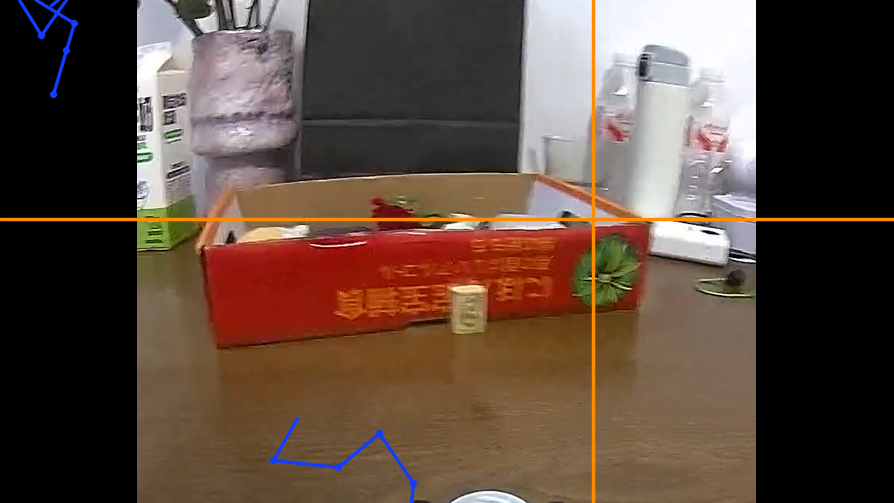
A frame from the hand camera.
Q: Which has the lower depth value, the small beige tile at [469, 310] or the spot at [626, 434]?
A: The spot at [626, 434]
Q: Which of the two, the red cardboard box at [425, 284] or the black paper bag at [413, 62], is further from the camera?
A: The black paper bag
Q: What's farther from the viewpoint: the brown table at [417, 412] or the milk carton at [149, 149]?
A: The milk carton
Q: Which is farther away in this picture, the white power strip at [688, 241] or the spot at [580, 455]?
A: The white power strip at [688, 241]
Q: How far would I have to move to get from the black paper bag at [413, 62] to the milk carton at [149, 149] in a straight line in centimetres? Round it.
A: 30 cm
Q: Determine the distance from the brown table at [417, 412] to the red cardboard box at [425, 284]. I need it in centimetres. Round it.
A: 11 cm
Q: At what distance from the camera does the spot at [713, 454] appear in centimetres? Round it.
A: 27 cm
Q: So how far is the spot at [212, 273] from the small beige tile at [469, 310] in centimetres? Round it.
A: 17 cm
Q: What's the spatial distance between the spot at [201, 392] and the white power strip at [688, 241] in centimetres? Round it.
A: 49 cm
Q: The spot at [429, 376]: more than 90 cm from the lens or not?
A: No
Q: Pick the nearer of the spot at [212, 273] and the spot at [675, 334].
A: The spot at [212, 273]
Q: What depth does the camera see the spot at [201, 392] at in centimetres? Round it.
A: 33 cm
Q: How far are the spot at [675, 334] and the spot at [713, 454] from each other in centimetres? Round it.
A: 16 cm
